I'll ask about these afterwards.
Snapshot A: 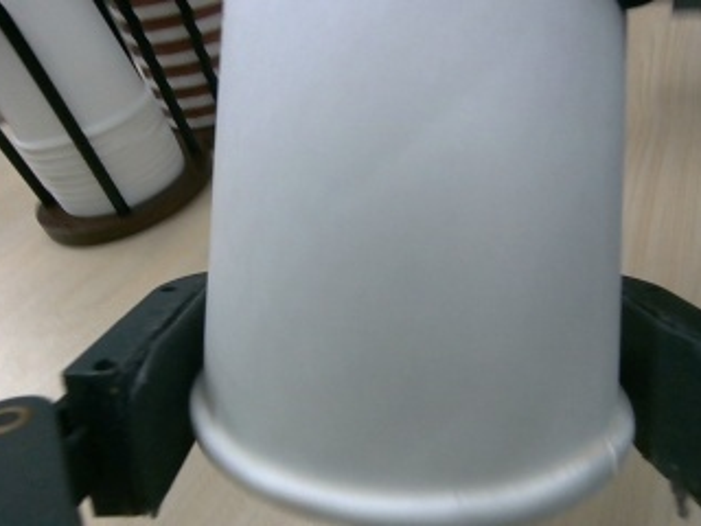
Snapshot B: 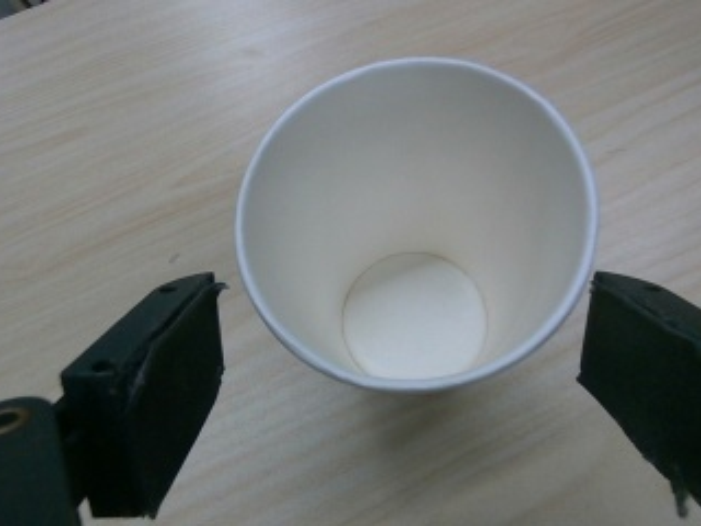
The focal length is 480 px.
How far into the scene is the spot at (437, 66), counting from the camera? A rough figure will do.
12 centimetres.
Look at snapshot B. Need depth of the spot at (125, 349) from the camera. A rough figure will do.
7 centimetres.
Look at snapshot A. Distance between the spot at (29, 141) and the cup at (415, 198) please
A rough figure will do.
26 centimetres.
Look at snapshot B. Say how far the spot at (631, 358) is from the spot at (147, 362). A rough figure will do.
8 centimetres.
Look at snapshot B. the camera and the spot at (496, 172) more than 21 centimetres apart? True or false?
False.
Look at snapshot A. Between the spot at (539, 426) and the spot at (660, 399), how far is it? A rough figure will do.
3 centimetres.
